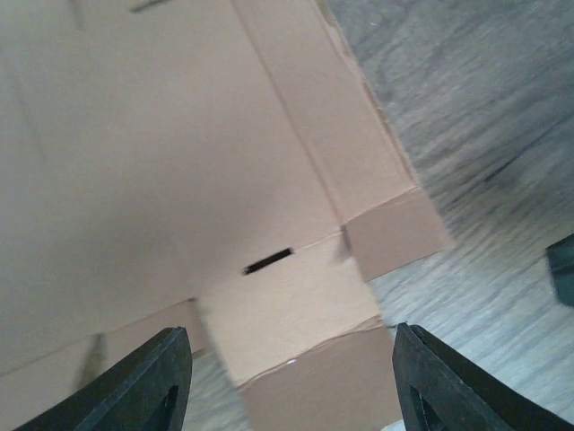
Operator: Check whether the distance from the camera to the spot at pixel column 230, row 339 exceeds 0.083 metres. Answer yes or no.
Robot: yes
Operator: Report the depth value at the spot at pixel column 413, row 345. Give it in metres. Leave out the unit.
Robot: 0.081
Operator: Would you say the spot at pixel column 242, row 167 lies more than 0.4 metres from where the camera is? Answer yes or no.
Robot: no
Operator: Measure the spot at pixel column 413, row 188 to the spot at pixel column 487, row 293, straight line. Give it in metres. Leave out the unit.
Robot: 0.073
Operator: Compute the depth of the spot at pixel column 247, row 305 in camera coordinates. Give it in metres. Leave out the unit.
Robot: 0.202
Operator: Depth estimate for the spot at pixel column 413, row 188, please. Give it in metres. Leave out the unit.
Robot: 0.206
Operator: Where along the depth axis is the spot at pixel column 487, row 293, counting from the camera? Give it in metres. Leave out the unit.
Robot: 0.199
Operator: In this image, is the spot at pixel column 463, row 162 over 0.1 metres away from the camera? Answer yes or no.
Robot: yes
